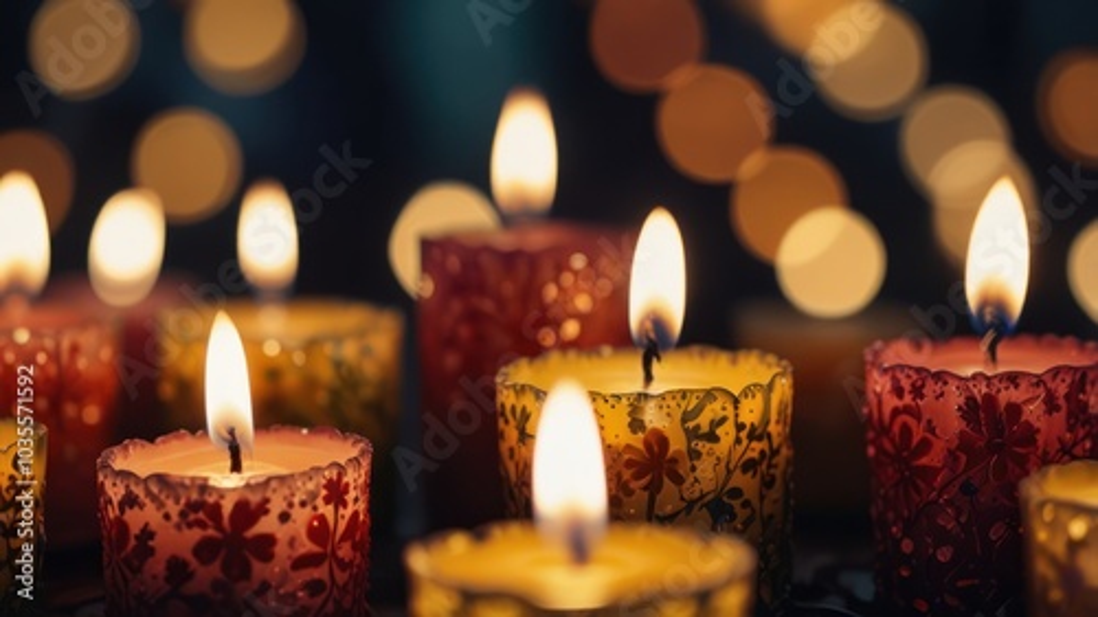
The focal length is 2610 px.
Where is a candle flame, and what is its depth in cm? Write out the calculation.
Pixel: (569, 473)
Edge pixels: (565, 380), (576, 561)
Span in the image = √((576 − 565)² + (561 − 380)²) = 181 px
Physical span ≈ 2.8 cm
Depth = focal length × physical span ÷ span in the image = 2610 × 2.8 ÷ 181 = 40.4 cm
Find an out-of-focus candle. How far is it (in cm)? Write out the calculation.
Pixel: (506, 310)
Edge pixels: (435, 525), (545, 104)
Span in the image = √((545 − 435)² + (525 − 104)²) = 435 px
Physical span ≈ 9.1 cm
Depth = focal length × physical span ÷ span in the image = 2610 × 9.1 ÷ 435 = 54.6 cm
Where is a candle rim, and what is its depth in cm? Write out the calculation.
Pixel: (615, 525)
Edge pixels: (405, 556), (756, 561)
Span in the image = √((756 − 405)² + (561 − 556)²) = 351 px
Physical span ≈ 5.4 cm
Depth = focal length × physical span ÷ span in the image = 2610 × 5.4 ÷ 351 = 40.2 cm
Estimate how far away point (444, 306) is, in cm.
54.8
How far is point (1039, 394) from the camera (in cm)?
47.3
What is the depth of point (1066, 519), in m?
0.417
